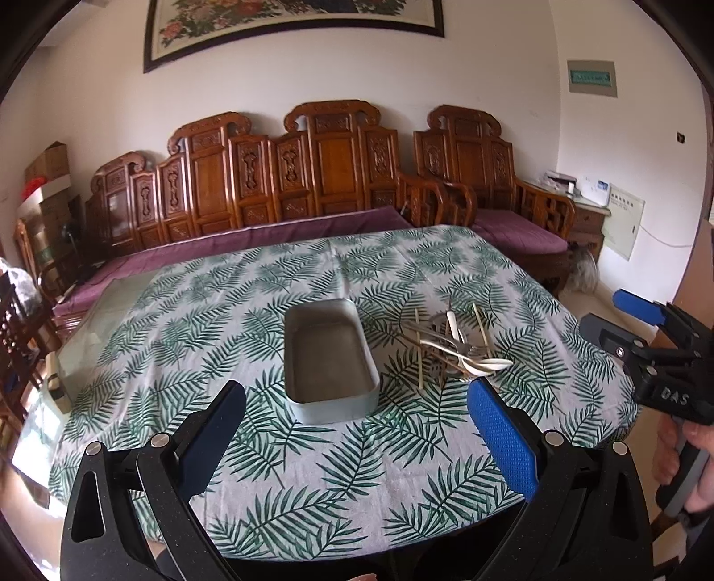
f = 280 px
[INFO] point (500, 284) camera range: 60.1 cm.
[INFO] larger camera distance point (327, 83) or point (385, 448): Point (327, 83).
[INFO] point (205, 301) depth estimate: 59.1 cm.
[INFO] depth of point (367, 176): 136.8 cm.
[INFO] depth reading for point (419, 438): 31.5 cm.
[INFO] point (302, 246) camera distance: 81.0 cm.
